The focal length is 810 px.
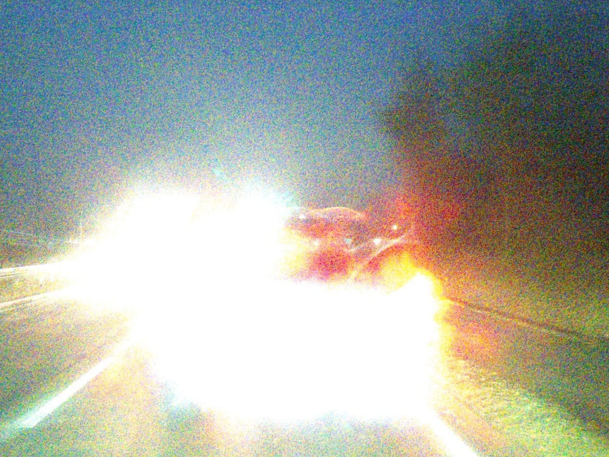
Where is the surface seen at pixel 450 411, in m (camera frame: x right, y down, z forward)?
(1.41, 1.68, 7.84)

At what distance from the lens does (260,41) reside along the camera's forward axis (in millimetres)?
5724

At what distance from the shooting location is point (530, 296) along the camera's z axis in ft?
70.3

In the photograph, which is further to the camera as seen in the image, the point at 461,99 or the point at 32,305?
the point at 461,99

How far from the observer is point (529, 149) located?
2754cm

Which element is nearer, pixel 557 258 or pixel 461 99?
pixel 557 258

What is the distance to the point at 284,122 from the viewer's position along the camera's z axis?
5.96m

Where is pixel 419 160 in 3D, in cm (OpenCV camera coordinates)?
(565, -319, 4011)

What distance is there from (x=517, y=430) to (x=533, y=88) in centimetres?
2354

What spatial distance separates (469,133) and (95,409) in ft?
93.8

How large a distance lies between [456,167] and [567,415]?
31.7 meters

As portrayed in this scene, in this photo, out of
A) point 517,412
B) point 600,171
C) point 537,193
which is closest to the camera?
point 517,412

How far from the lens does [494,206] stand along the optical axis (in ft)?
97.4

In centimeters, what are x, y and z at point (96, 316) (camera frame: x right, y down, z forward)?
(-420, 170, 1623)

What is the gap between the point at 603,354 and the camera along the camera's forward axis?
11389 millimetres

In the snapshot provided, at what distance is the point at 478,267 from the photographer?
29940 mm

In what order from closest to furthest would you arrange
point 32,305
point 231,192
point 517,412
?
point 231,192
point 517,412
point 32,305

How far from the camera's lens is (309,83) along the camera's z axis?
5886 mm

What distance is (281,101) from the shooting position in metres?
5.85

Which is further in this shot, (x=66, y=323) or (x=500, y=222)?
(x=500, y=222)

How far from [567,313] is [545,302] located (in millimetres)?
1890

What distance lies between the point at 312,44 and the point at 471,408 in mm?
3626

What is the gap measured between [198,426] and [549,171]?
21.0 m
